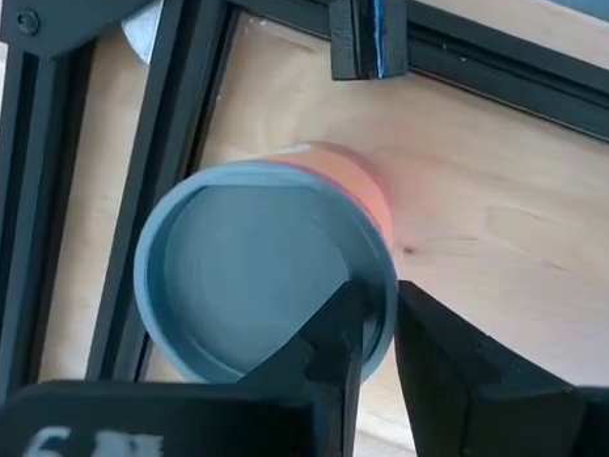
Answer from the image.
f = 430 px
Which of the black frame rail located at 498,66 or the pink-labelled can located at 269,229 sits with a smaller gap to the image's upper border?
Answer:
The black frame rail.
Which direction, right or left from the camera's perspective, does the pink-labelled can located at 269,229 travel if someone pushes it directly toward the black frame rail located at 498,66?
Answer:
Right.
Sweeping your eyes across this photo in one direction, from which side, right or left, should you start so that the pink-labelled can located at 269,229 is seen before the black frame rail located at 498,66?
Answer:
Left.
